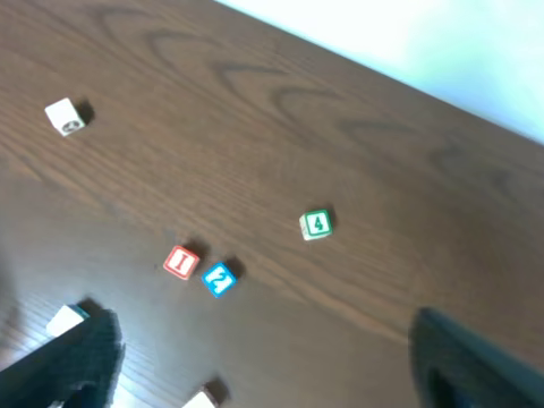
Find the depth of pixel x=292, y=120.
Approximately 51.4 cm.

how far is pixel x=187, y=78 from pixel x=74, y=16 in real life
Approximately 19.1 cm.

Quick one: depth of pixel x=493, y=147?
Approximately 54.0 cm.

Depth estimate for pixel x=355, y=326, please.
Approximately 45.8 cm.

